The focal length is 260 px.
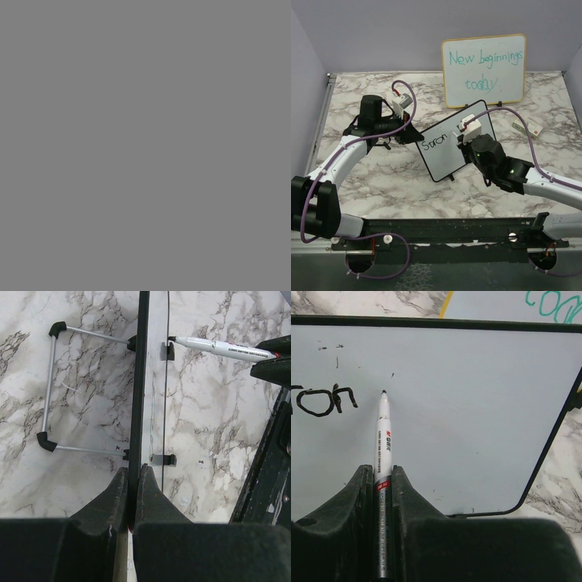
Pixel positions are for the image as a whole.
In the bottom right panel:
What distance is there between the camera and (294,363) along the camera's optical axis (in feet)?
0.574

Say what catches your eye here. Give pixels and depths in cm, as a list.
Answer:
- marker (384,436): 15.1 cm

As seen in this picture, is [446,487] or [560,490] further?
[560,490]

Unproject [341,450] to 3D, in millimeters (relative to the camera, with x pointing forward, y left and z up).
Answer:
(226, 85, -13)

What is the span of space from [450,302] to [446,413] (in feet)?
0.738

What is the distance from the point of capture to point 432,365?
20.4 centimetres

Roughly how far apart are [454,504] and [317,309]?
346 millimetres

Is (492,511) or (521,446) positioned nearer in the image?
(521,446)

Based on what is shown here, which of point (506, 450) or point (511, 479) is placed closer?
point (506, 450)

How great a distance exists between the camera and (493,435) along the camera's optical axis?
259mm

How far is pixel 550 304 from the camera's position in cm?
37.6

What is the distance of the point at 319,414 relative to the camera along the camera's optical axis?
7.93 inches

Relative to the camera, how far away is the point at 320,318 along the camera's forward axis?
16.4 centimetres

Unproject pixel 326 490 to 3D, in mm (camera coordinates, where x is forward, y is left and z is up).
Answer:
(246, 108, -53)

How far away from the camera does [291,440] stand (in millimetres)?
207

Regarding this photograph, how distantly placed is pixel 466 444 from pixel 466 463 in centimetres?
2.3

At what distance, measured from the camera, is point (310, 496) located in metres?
0.245

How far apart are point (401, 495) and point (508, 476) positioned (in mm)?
220
